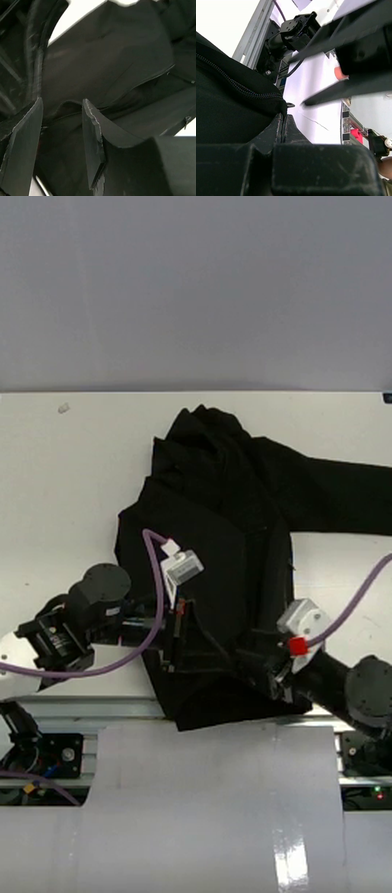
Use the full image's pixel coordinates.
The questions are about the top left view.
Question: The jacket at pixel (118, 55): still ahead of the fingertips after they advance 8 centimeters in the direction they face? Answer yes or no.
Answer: Yes

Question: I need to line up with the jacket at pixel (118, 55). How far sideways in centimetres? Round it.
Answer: 10 centimeters right

